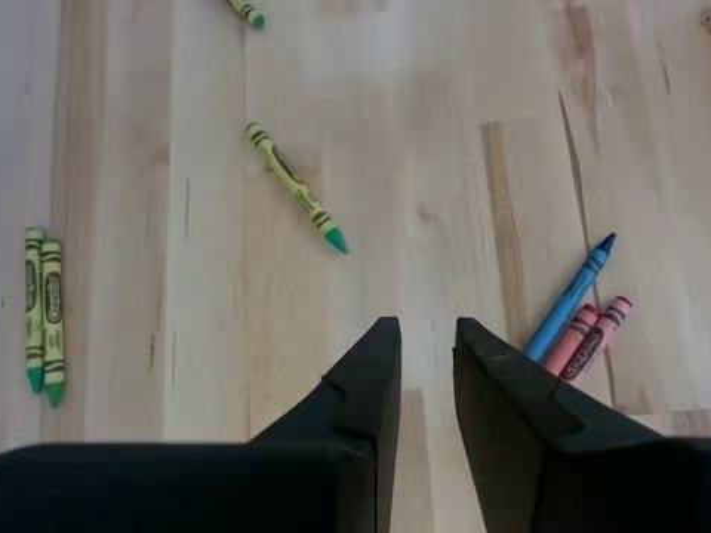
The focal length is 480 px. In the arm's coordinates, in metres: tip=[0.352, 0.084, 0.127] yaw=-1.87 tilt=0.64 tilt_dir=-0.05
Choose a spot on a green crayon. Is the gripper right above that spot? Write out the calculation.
Green crayon: pixel (34, 236)
Where the gripper would land: (458, 368)
Gap right in the picture ≈ -0.234 m
Gap up in the picture ≈ 0.072 m
Picture right, in the arm's axes = (cos(yaw), sin(yaw)) = (cos(-1.87), sin(-1.87)) = (-0.295, -0.956)
Picture up, in the arm's axes = (-sin(yaw), cos(yaw)) = (0.956, -0.295)
Move = gap right × picture right + gap up × picture up = -0.234 × (-0.295, -0.956) + 0.072 × (0.956, -0.295) = (0.138, 0.202) m
Goal = tip + move = (0.352, 0.084) + (0.138, 0.202) = (0.490, 0.286) m
Length of the move = √(0.138² + 0.202²) = 0.245 m
Lined up (within 0.02 m)? 0.245 ≥ 0.02, so no
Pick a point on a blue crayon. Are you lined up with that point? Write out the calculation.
Blue crayon: pixel (542, 341)
Where the gripper would land: (458, 368)
Gap right in the picture ≈ 0.039 m
Gap up in the picture ≈ 0.012 m
Picture right, in the arm's axes = (cos(yaw), sin(yaw)) = (cos(-1.87), sin(-1.87)) = (-0.295, -0.956)
Picture up, in the arm's axes = (-sin(yaw), cos(yaw)) = (0.956, -0.295)
Move = gap right × picture right + gap up × picture up = 0.039 × (-0.295, -0.956) + 0.012 × (0.956, -0.295) = (0.000, -0.041) m
Goal = tip + move = (0.352, 0.084) + (0.000, -0.041) = (0.352, 0.043) m
Length of the move = √(0.000² + (-0.041)²) = 0.041 m
Lined up (within 0.02 m)? 0.041 ≥ 0.02, so no
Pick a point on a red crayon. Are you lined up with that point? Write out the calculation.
Red crayon: pixel (602, 333)
Where the gripper would land: (458, 368)
Gap right in the picture ≈ 0.066 m
Gap up in the picture ≈ 0.015 m
Picture right, in the arm's axes = (cos(yaw), sin(yaw)) = (cos(-1.87), sin(-1.87)) = (-0.295, -0.956)
Picture up, in the arm's axes = (-sin(yaw), cos(yaw)) = (0.956, -0.295)
Move = gap right × picture right + gap up × picture up = 0.066 × (-0.295, -0.956) + 0.015 × (0.956, -0.295) = (-0.005, -0.068) m
Goal = tip + move = (0.352, 0.084) + (-0.005, -0.068) = (0.347, 0.016) m
Length of the move = √((-0.005)² + (-0.068)²) = 0.068 m
Lined up (within 0.02 m)? 0.068 ≥ 0.02, so no
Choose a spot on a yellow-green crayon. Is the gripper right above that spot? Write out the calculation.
Yellow-green crayon: pixel (262, 141)
Where the gripper would land: (458, 368)
Gap right in the picture ≈ -0.104 m
Gap up in the picture ≈ 0.122 m
Picture right, in the arm's axes = (cos(yaw), sin(yaw)) = (cos(-1.87), sin(-1.87)) = (-0.295, -0.956)
Picture up, in the arm's axes = (-sin(yaw), cos(yaw)) = (0.956, -0.295)
Move = gap right × picture right + gap up × picture up = -0.104 × (-0.295, -0.956) + 0.122 × (0.956, -0.295) = (0.147, 0.063) m
Goal = tip + move = (0.352, 0.084) + (0.147, 0.063) = (0.499, 0.147) m
Length of the move = √(0.147² + 0.063²) = 0.160 m
Lined up (within 0.02 m)? 0.160 ≥ 0.02, so no
